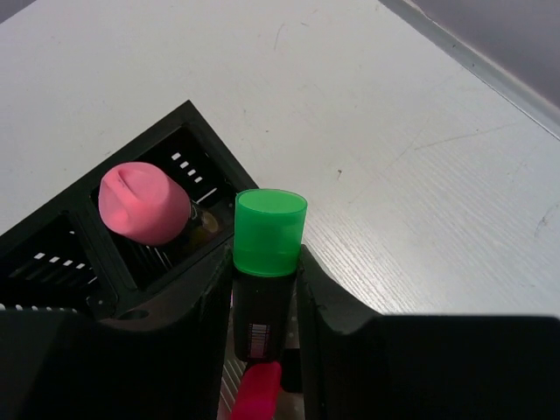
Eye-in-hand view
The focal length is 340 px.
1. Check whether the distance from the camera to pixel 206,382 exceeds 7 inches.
No
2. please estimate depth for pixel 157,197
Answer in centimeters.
~17.9 centimeters
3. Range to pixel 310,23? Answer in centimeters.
~39.6 centimeters
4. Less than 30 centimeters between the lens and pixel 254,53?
No
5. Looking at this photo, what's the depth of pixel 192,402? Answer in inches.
~2.8 inches
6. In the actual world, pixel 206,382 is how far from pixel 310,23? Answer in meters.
~0.413 meters
